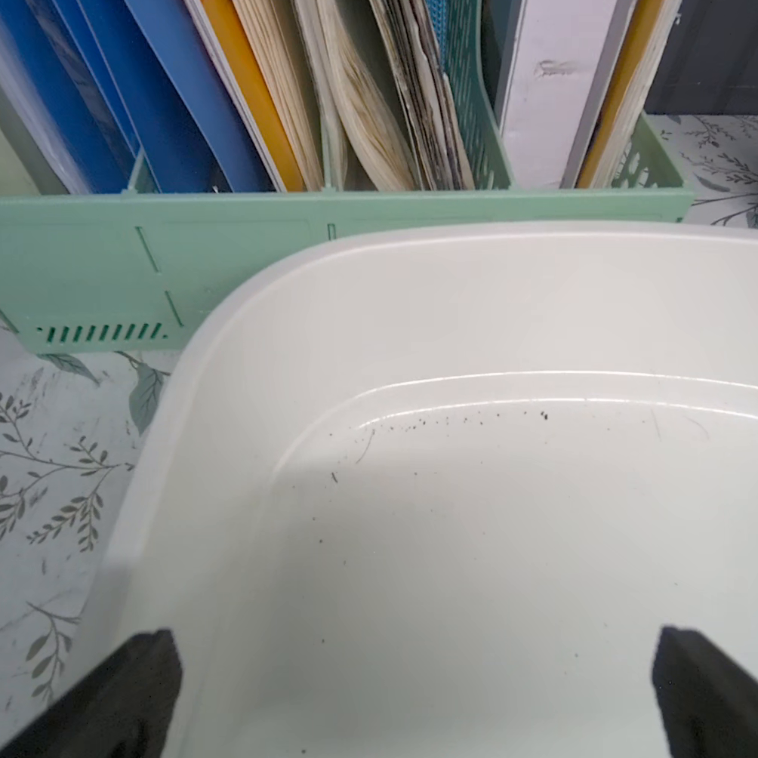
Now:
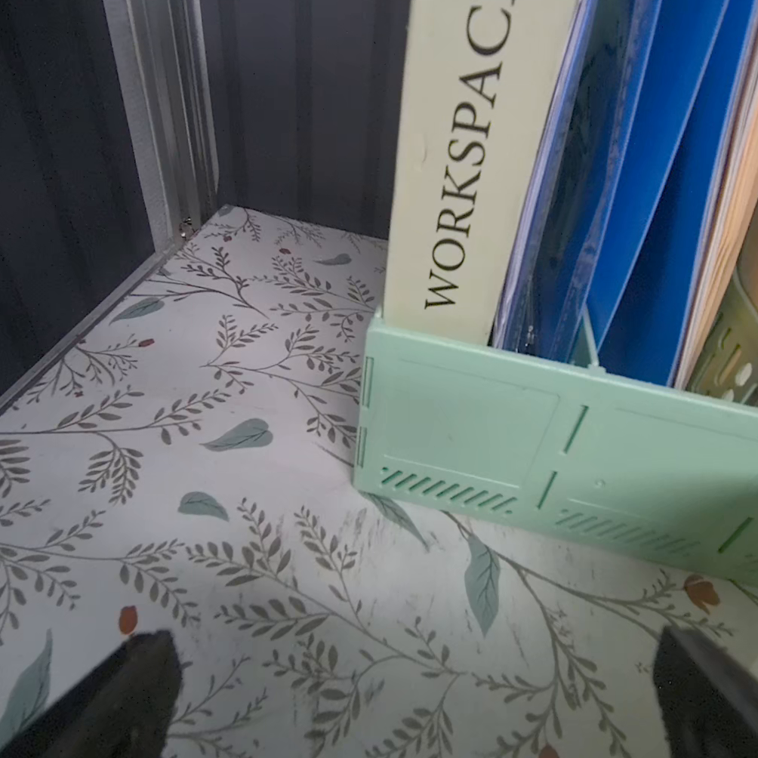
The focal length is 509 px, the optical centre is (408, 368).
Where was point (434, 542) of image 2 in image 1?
[105, 378]
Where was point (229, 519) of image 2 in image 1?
out of view
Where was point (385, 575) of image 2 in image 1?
[56, 413]
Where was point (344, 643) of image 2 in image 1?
[14, 471]
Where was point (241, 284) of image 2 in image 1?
out of view
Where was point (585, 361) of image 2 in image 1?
[134, 187]
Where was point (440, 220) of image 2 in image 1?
out of view
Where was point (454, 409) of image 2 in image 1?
[44, 259]
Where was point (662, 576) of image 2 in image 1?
hidden
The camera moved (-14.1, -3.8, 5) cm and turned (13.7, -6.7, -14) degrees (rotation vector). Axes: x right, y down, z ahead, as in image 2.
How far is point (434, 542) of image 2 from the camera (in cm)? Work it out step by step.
Match in image 1: (105, 378)
Lens distortion: small, but non-square pixels can throw off triangulation
Depth by eye ~ 22.4 cm
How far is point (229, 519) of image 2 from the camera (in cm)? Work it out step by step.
Match in image 1: out of view, so can't triangulate
Depth by eye ~ 22.0 cm
